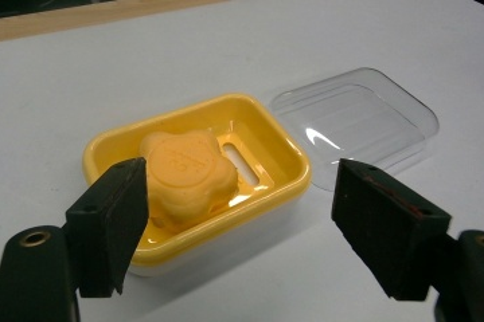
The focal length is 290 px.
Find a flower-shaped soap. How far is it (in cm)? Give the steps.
Location: (191, 175)
Edge pixels: (183, 134), (198, 223)
Size in pixels = sqrt((198 - 183)^2 + (223 - 134)^2) = 90 px
Actual size: about 5.4 cm
Distance = focal length * actual size / size in pixels = 290 * 5.4 / 90 = 17.4 cm
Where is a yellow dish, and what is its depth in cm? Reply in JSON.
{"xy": [274, 171], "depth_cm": 20.6}
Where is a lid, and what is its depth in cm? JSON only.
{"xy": [351, 117], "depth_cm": 26.8}
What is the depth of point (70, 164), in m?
0.214
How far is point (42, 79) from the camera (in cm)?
26.5
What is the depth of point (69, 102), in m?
0.251
